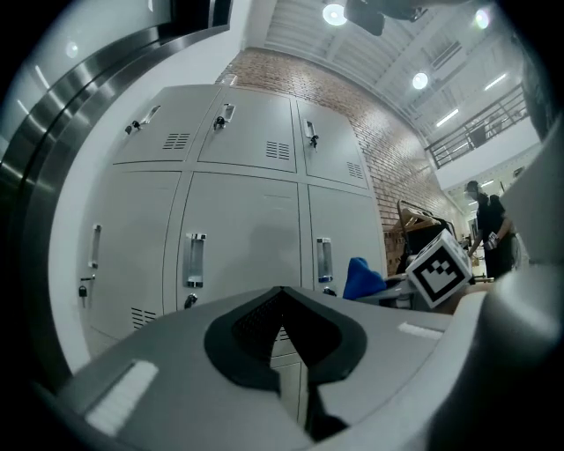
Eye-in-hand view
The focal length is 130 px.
Which one is closer to the lens, the point at (181, 264) or the point at (378, 231), in this image?
The point at (181, 264) is nearer.
Depth to the point at (308, 214), please.
32.2 centimeters or so.
Tell me the distance from the viewpoint to the point at (252, 202).
I'd estimate 28.5 centimeters.
What's the distance from my viewpoint to the point at (245, 194)?
28.5 centimeters from the camera.
Which one is more in the foreground, the point at (363, 247) or the point at (226, 262)?
The point at (226, 262) sits closer.
